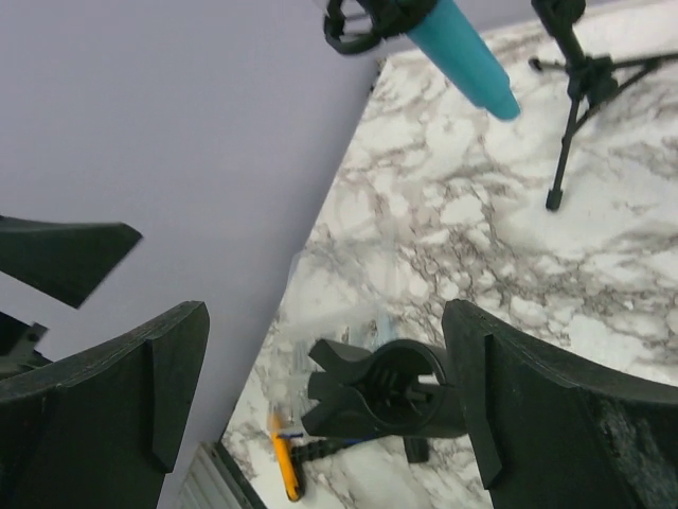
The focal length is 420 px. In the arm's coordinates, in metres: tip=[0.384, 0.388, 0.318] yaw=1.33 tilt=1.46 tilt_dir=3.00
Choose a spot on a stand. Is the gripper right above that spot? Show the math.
Stand: at (591, 84)
Where the gripper would land: (421, 350)
Offset right in the picture ≈ 0.102 m
Offset up in the picture ≈ 0.254 m
Picture right, in the arm's axes = (cos(yaw), sin(yaw)) = (cos(1.33), sin(1.33)) = (0.238, 0.971)
Picture up, in the arm's axes = (-sin(yaw), cos(yaw)) = (-0.971, 0.238)
Move = offset right × picture right + offset up × picture up = 0.102 × (0.238, 0.971) + 0.254 × (-0.971, 0.238) = (-0.222, 0.159) m
New position = tip + move = (0.384, 0.388) + (-0.222, 0.159) = (0.162, 0.547) m
Length of the move = √((-0.222)² + 0.159²) = 0.273 m
Lined up (within 0.02 m)? 0.273 ≥ 0.02, so no
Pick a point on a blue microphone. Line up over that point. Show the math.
Blue microphone: at (434, 23)
Where the gripper would land: (421, 350)
Offset right in the picture ≈ 0.045 m
Offset up in the picture ≈ 0.191 m
Picture right, in the arm's axes = (cos(yaw), sin(yaw)) = (cos(1.33), sin(1.33)) = (0.238, 0.971)
Picture up, in the arm's axes = (-sin(yaw), cos(yaw)) = (-0.971, 0.238)
Move = offset right × picture right + offset up × picture up = 0.045 × (0.238, 0.971) + 0.191 × (-0.971, 0.238) = (-0.175, 0.089) m
New position = tip + move = (0.384, 0.388) + (-0.175, 0.089) = (0.209, 0.477) m
Length of the move = √((-0.175)² + 0.089²) = 0.196 m
Lined up before the move (within 0.02 m)? 0.196 ≥ 0.02, so no
